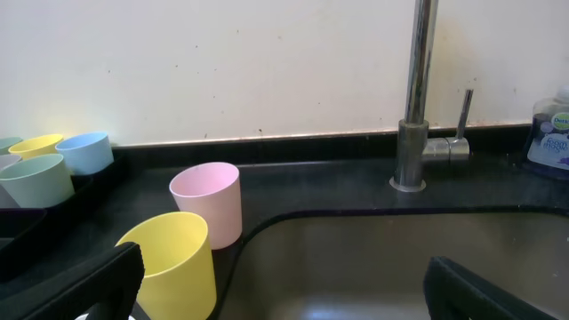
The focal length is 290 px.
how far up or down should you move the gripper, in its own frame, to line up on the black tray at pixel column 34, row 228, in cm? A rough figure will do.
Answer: 16 centimetres down
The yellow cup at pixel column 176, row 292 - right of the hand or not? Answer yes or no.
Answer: No
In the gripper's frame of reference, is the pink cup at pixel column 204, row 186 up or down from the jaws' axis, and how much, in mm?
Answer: 112 millimetres down
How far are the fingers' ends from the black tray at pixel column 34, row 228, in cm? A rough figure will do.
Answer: 39 centimetres
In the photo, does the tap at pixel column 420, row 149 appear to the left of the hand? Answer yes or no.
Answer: No
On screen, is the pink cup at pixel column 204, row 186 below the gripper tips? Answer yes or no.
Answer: No
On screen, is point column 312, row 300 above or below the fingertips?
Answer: Below
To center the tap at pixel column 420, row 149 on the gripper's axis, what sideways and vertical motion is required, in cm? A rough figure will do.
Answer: 17 centimetres to the right, 9 centimetres down
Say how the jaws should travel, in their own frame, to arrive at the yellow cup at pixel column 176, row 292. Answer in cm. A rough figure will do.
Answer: 8 centimetres to the left, 11 centimetres down, 7 centimetres forward
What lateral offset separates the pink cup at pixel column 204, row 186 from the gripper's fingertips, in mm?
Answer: 98 millimetres to the left
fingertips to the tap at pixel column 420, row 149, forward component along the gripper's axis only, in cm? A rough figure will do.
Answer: 27 centimetres
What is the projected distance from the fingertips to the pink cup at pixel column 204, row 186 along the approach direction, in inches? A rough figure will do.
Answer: 9 inches
